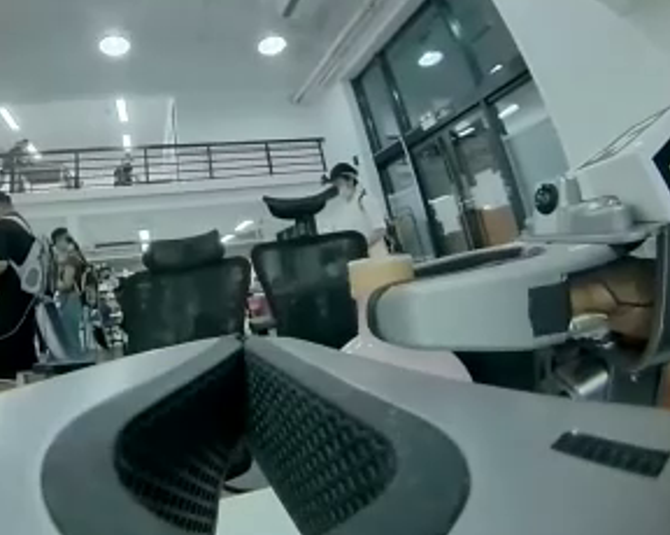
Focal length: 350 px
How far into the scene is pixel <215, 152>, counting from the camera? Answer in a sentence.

The depth is 6.14 m.

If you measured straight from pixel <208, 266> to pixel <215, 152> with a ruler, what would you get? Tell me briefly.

About 5.54 m.

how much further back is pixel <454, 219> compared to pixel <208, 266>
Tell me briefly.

Estimated 3.98 m.

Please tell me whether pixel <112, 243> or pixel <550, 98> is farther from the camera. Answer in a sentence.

Pixel <112, 243> is further.

